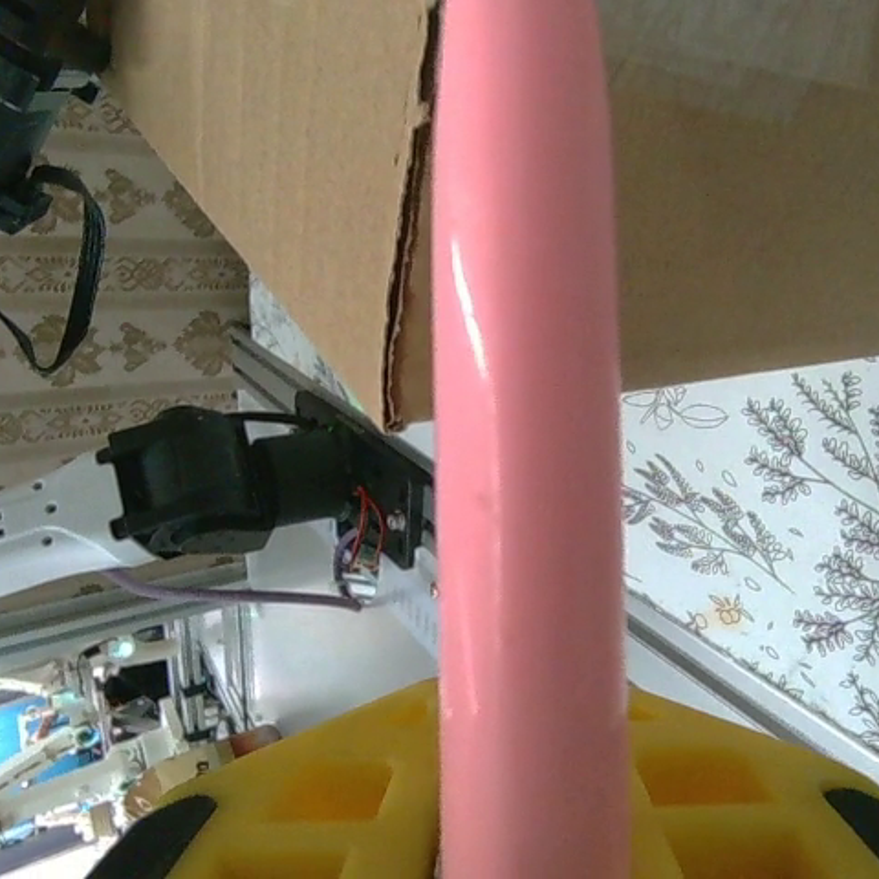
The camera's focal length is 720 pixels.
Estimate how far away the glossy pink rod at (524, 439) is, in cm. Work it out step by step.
Real size ≈ 1.1 cm
Opposite edges: (438, 440), (617, 438)
Size in pixels = sqrt((617 - 438)^2 + (440 - 438)^2) = 179 px
Distance from the camera = focal length * real size / size in pixels = 720 * 1.1 / 179 = 4.4 cm
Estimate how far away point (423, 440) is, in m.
0.423
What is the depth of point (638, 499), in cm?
28.6
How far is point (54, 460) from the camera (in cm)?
69.0
